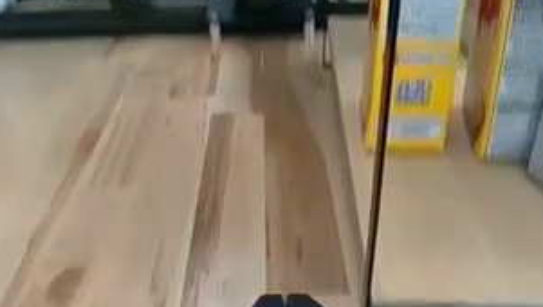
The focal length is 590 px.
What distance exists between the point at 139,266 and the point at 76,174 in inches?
4.86

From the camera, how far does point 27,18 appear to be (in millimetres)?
708

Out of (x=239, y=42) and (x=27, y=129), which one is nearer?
(x=27, y=129)

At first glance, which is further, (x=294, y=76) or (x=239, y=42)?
(x=239, y=42)

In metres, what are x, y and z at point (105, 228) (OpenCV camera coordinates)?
(-0.104, 0.047, 0.356)

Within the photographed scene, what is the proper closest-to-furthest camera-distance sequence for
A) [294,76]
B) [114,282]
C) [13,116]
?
1. [114,282]
2. [13,116]
3. [294,76]

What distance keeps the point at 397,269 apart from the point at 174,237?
14.6 centimetres

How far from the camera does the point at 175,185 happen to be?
0.40 metres

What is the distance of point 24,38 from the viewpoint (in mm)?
699

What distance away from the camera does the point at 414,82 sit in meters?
0.34

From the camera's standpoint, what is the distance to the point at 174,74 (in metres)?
0.59

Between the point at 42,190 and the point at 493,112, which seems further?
the point at 42,190

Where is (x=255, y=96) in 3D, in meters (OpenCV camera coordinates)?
(-0.016, -0.050, 0.536)

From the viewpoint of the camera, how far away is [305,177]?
40.9 cm

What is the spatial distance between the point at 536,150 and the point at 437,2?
0.10 metres

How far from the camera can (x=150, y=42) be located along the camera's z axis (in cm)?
67.9

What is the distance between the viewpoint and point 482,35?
1.103ft

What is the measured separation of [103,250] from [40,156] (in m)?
0.14

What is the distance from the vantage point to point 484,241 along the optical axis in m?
0.28

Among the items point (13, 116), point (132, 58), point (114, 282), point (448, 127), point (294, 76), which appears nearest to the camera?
point (114, 282)

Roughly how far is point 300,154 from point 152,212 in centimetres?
12.3

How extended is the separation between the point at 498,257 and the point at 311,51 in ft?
1.35

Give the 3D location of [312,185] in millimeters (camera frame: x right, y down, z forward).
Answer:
(28, 22, 401)
